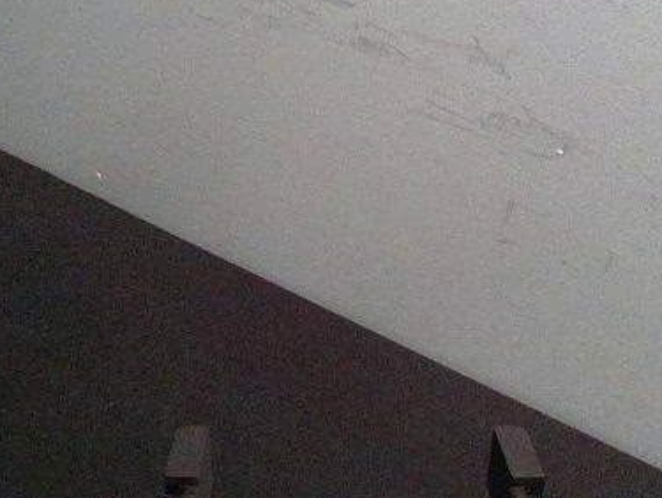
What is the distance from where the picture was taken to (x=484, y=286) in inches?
16.80

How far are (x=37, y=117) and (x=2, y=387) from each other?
229mm

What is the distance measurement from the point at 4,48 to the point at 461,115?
0.988 ft

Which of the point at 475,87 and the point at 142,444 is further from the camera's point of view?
the point at 475,87

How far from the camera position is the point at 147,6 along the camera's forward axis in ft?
1.360

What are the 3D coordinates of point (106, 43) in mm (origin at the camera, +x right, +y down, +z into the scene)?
(-141, -130, 431)

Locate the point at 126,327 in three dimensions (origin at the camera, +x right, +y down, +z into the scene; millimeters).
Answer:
(-107, 41, 362)

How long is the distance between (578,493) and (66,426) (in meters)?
0.267

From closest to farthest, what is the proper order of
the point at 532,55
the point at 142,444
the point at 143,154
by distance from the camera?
the point at 142,444
the point at 532,55
the point at 143,154

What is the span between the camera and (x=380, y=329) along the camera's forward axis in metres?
0.457

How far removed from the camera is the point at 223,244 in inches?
18.21

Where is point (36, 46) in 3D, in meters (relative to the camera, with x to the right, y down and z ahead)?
(-0.192, -0.132, 0.444)

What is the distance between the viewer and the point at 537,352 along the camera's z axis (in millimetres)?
434

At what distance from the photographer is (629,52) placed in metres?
0.356

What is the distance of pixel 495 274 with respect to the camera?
422 mm

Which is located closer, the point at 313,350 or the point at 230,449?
the point at 230,449

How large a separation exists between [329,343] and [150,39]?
0.215 m

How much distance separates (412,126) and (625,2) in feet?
0.415

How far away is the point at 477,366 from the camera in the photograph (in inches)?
17.67

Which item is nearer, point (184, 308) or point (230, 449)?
point (230, 449)

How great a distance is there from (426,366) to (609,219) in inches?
5.46

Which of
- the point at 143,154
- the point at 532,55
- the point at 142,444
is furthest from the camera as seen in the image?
the point at 143,154

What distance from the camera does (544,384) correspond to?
44.1 centimetres
